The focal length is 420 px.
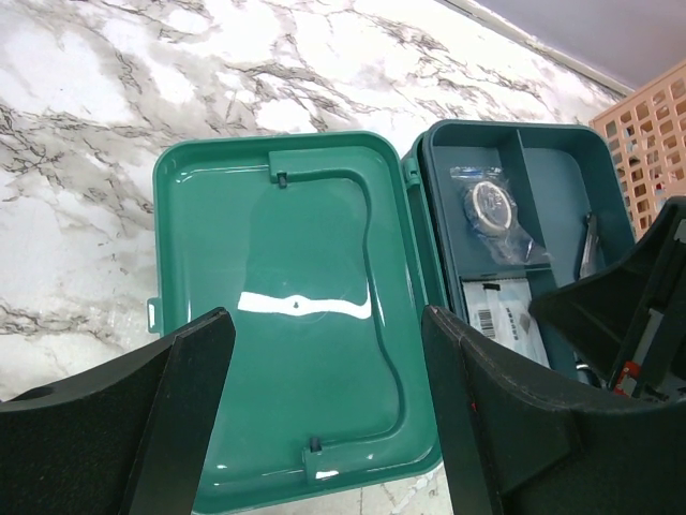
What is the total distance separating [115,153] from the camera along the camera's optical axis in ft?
1.08

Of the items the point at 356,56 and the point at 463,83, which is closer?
the point at 356,56

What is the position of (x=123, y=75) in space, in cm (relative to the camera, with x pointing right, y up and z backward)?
(-18.8, 15.8, -35.0)

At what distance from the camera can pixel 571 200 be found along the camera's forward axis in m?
0.34

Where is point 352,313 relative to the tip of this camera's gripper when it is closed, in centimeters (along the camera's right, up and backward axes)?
(1.1, -1.4, -12.2)

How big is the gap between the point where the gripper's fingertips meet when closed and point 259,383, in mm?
123

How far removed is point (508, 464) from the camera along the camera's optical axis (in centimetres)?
7.4

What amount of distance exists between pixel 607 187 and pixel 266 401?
0.29m

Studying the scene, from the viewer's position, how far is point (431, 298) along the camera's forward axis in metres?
0.27

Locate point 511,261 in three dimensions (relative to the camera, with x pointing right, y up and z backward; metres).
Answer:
(0.114, 0.001, -0.289)

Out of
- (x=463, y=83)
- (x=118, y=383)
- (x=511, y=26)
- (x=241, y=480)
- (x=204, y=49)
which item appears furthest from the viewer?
(x=511, y=26)

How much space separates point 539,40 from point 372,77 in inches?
12.01

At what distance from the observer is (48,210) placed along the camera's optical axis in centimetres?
30.2

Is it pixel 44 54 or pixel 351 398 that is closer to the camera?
pixel 351 398

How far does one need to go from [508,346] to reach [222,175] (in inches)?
8.64

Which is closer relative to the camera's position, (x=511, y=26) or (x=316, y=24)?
(x=316, y=24)

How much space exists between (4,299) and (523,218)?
363 millimetres

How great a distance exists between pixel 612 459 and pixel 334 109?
0.41m

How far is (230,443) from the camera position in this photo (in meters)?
0.24

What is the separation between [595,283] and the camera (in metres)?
0.24

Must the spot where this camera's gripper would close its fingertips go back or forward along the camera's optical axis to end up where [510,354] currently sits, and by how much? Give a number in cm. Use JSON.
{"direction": "back", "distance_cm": 5.2}

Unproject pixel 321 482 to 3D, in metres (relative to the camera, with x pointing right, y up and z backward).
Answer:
(-0.015, -0.123, -0.235)

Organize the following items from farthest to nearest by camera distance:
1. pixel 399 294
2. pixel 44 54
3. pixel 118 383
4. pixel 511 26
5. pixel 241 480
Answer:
pixel 511 26, pixel 44 54, pixel 399 294, pixel 241 480, pixel 118 383

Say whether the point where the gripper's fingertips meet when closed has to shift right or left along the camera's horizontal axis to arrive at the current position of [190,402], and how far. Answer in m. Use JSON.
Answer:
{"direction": "left", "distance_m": 0.033}

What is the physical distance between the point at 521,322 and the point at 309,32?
357 mm

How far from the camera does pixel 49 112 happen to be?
321mm

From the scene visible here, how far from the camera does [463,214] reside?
0.968ft
